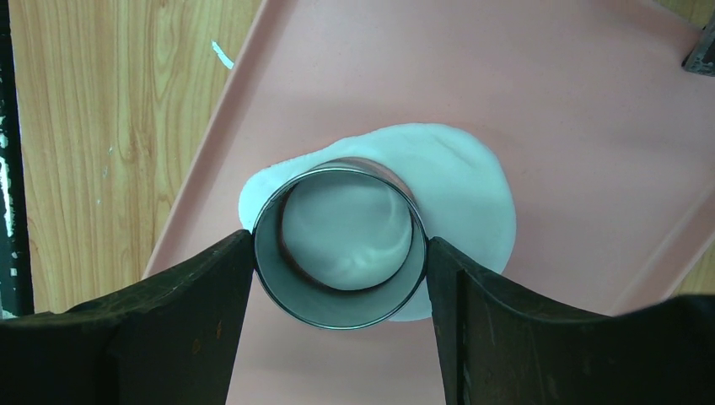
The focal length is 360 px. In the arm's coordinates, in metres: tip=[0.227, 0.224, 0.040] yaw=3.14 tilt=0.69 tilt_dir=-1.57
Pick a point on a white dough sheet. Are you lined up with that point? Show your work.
White dough sheet: pixel (445, 164)
Spot straight below the gripper: (341, 231)
Error right in the image ≈ 0.047 m
Error up in the image ≈ 0.030 m
Image right, in the arm's axes = (cos(yaw), sin(yaw)) = (cos(3.14), sin(3.14)) = (-1.000, 0.002)
Image up, in the arm's axes = (-sin(yaw), cos(yaw)) = (-0.002, -1.000)
Move = error right * image right + error up * image up = 0.047 * (-1.000, 0.002) + 0.030 * (-0.002, -1.000) = (-0.047, -0.030) m
New position = tip + move = (0.227, 0.224) + (-0.047, -0.030) = (0.180, 0.194) m
Distance to move = sqrt((-0.047)^2 + (-0.030)^2) = 0.056 m
Lined up (within 0.02 m)? 0.056 >= 0.02, so no
